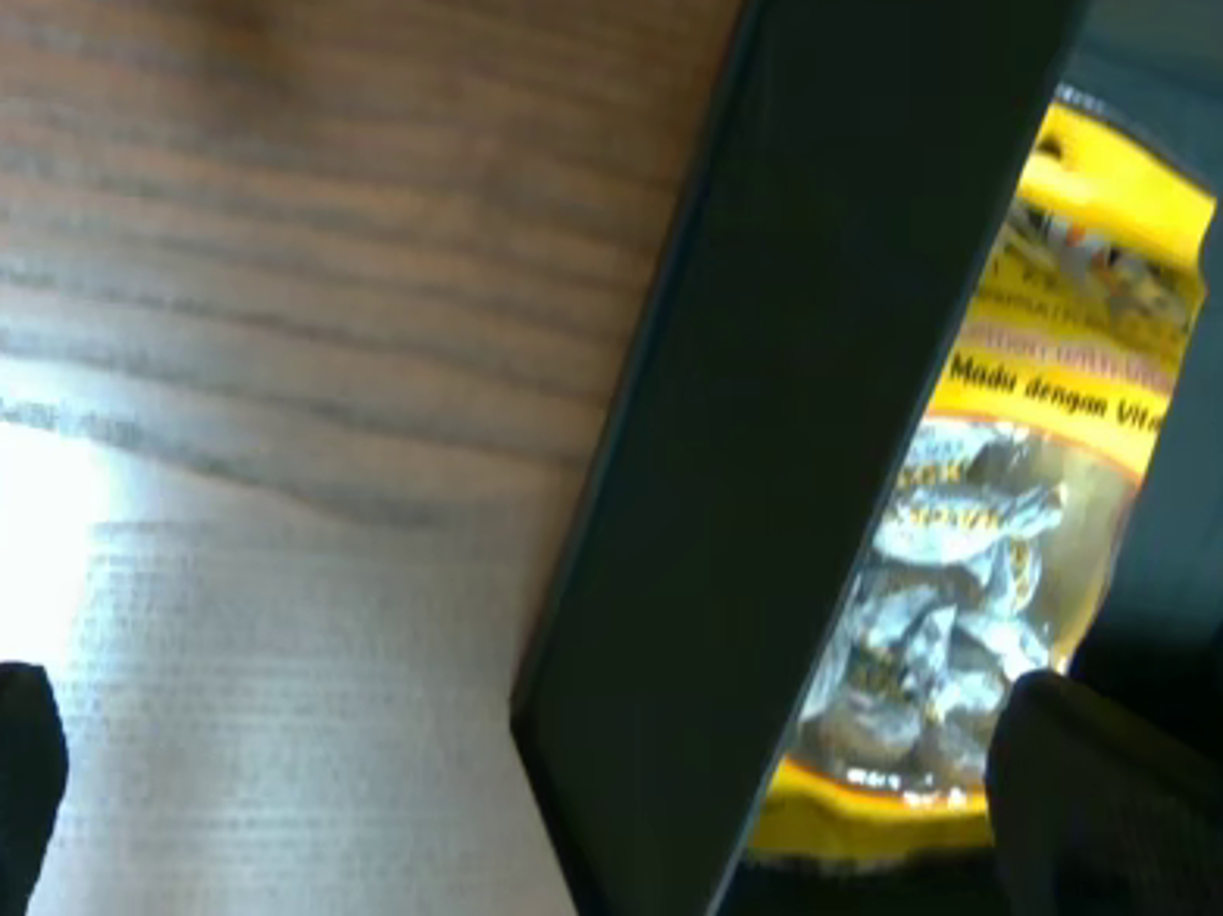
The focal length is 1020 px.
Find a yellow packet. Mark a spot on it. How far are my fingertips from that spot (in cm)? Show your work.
Where the fingertips would meet: at (506, 720), depth ≈ 9.5 cm
Yellow packet: at (980, 576), depth ≈ 19.8 cm
Forward = object depth − fingertip depth = 19.8 − 9.5 = 10.3 cm
Right of the fingertips ≈ 9.2 cm
Down from the fingertips ≈ 0.9 cm
Straight-line distance = √(forward² + right² + down²) = √(10.3² + 9.2² + 0.9²) = 13.8 cm
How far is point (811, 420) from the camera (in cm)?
15.4
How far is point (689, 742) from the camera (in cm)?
16.9
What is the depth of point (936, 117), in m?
0.140
